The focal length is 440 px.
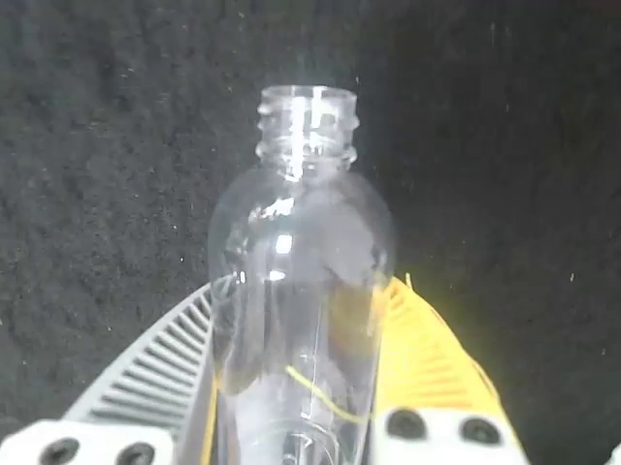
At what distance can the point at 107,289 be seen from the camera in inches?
7.30

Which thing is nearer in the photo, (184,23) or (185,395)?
(185,395)

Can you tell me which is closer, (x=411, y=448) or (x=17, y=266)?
(x=411, y=448)

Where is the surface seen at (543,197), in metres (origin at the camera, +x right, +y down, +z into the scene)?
(0.093, -0.012, 0.168)

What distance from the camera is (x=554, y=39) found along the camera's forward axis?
150mm

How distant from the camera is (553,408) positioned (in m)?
0.201

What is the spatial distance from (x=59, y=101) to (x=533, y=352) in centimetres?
21.6

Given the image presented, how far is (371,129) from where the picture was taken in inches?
6.34

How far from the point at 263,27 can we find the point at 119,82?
0.055m

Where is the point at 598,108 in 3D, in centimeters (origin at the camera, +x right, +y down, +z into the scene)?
(10.6, -4.2, 15.7)

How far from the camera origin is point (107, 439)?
0.235 ft

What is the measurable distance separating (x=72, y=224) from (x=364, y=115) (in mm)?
122

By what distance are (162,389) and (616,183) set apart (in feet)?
0.565

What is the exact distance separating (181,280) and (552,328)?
15.8 cm

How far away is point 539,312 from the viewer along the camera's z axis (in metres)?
0.185

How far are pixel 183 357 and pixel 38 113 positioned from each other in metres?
0.119

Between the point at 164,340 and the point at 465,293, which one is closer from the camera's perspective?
the point at 164,340

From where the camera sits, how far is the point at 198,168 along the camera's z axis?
0.550 feet

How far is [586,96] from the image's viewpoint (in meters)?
0.155

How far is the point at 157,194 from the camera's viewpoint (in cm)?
17.1

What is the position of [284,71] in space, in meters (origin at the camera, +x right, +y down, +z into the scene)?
(-0.005, -0.055, 0.155)
